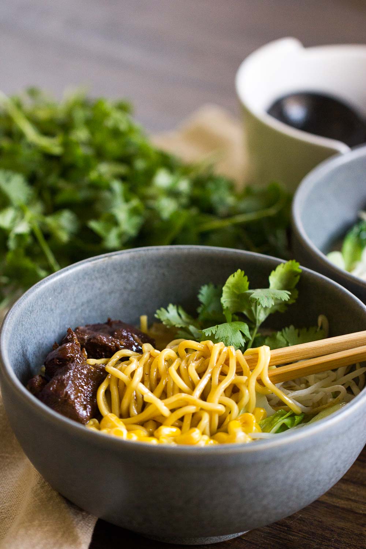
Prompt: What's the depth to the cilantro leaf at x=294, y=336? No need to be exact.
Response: 38 centimetres.

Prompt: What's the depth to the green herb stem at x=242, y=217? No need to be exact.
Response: 50 centimetres.

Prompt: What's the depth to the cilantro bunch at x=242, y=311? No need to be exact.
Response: 38 centimetres.

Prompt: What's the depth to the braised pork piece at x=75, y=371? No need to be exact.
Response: 35 centimetres.

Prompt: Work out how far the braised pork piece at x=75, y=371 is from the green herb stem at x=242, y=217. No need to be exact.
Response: 18 centimetres.

